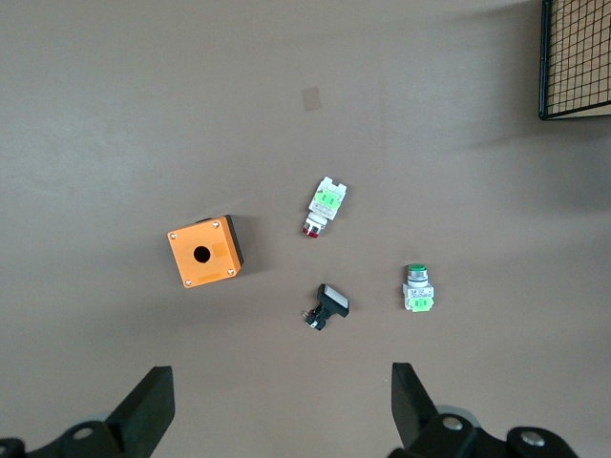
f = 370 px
Looking through the camera, pixel x=53, y=435 is about 59 centimeters away.
When pixel x=111, y=38 and pixel x=25, y=384 are compared by distance to the camera, the closer is pixel x=111, y=38.
The distance from the camera to pixel x=84, y=217 is 53 centimeters.
Pixel x=517, y=334 has a depth from the camera of 57 centimeters.
From the lens, pixel x=276, y=116 is about 51 centimeters away.
The distance between the lens and pixel x=347, y=367 is 57 centimeters.
Taking depth into account, pixel x=25, y=384 and pixel x=276, y=116 are 56 centimeters apart.
